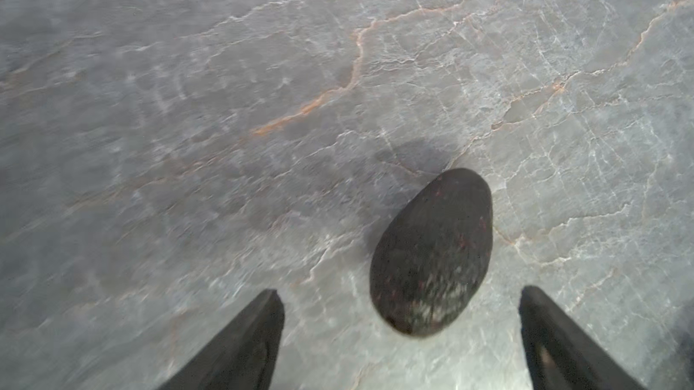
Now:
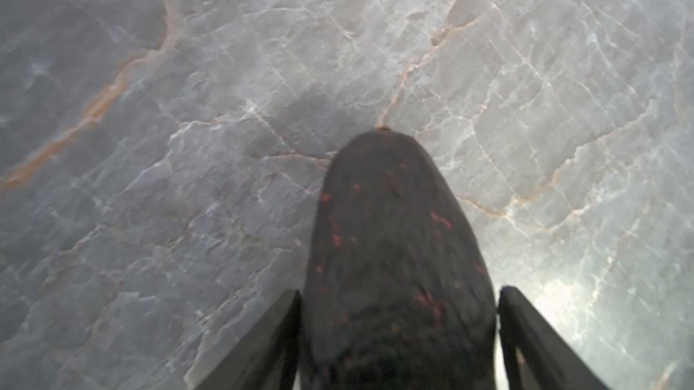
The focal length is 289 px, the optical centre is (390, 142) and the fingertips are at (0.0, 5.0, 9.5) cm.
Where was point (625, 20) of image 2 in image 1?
[616, 149]
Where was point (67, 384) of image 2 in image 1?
[252, 249]
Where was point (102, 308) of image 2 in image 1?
[280, 215]
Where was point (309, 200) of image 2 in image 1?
[401, 194]
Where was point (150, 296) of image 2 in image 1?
[305, 217]
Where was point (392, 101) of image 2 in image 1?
[461, 153]
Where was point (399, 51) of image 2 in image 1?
[471, 126]
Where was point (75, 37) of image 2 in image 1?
[306, 70]
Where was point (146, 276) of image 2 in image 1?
[306, 205]
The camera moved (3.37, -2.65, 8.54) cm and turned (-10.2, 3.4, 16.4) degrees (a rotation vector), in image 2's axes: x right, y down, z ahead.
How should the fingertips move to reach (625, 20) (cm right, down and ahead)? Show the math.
Match in image 1: (616, 149)
Lens distortion: small
With the camera's turn undone = (616, 149) rotated by (10.2, -3.4, -16.4) degrees = (582, 37)
Parallax in x = 582 - 625 = -43 px
Pixels from centre = 582 - 390 = 192 px
Depth = (focal length * move right - pixels from centre * move ahead) / parallax = (289 * 3.37 - 192 * 8.54) / (-43) = (973.93 - 1639.68) / (-43) = -665.75 / (-43) = 15.5 cm
Right of the camera ≈ 12.6 cm
Down from the camera ≈ -6.2 cm
Offset = (right, down, depth) - fingertips = (12.6, -6.2, 15.5) - (0.0, 5.0, 9.5) = (12.6, -11.2, 6.0) cm
Between the fingers? no
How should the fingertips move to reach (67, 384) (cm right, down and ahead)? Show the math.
Match in image 1: (252, 249)
Lens distortion: small
With the camera's turn undone = (252, 249) rotated by (10.2, -3.4, -16.4) degrees = (267, 231)
Parallax in x = 267 - 67 = 200 px
Pixels from centre = 267 - 390 = -123 px
Depth = (focal length * move right - pixels from centre * move ahead) / parallax = (289 * 3.37 - (-123) * 8.54) / 200 = (973.93 - (-1050.42)) / 200 = 2024.35 / 200 = 10.1 cm
Right of the camera ≈ -11.4 cm
Down from the camera ≈ 7.9 cm
Offset = (right, down, depth) - fingertips = (-11.4, 7.9, 10.1) - (0.0, 5.0, 9.5) = (-11.4, 2.9, 0.6) cm
Between the fingers? no
